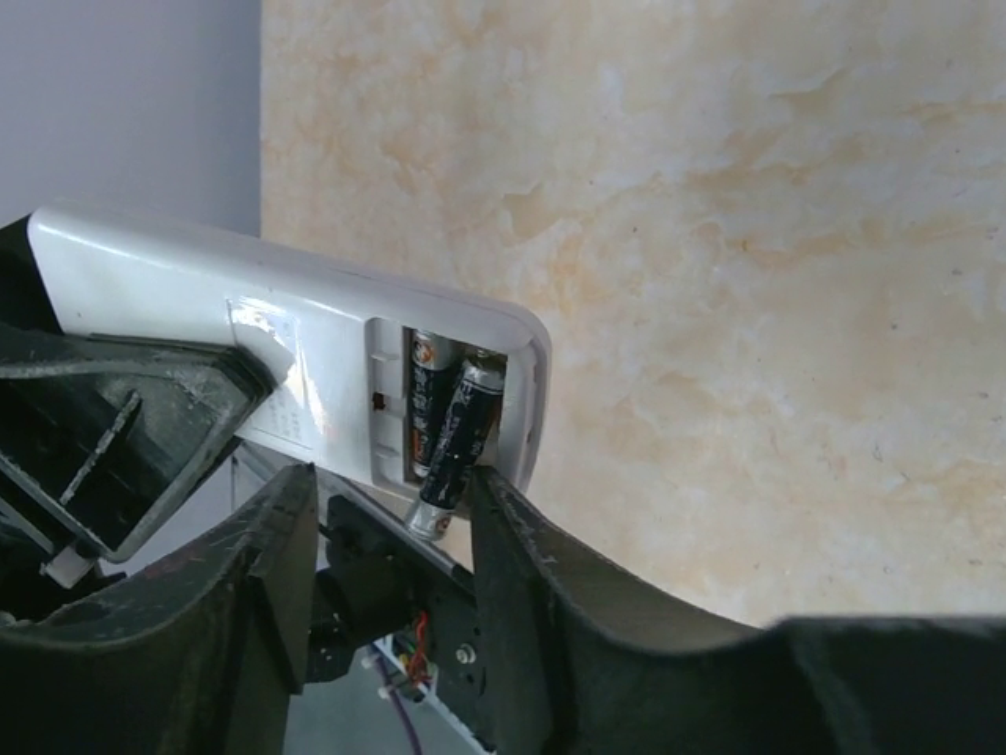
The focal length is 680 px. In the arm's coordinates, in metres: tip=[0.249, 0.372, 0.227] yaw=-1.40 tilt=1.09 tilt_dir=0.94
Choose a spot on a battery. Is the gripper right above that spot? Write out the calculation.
Battery: at (439, 349)
Where the gripper would land: (413, 470)
Offset right in the picture ≈ 0.014 m
Offset up in the picture ≈ 0.029 m
Picture right, in the arm's axes = (cos(yaw), sin(yaw)) = (cos(-1.40), sin(-1.40)) = (0.170, -0.985)
Picture up, in the arm's axes = (-sin(yaw), cos(yaw)) = (0.985, 0.170)
Move = offset right × picture right + offset up × picture up = 0.014 × (0.170, -0.985) + 0.029 × (0.985, 0.170) = (0.031, -0.009) m
Goal = tip + move = (0.249, 0.372) + (0.031, -0.009) = (0.280, 0.363) m
Length of the move = √(0.031² + (-0.009)²) = 0.032 m
Lined up (within 0.02 m)? 0.032 ≥ 0.02, so no
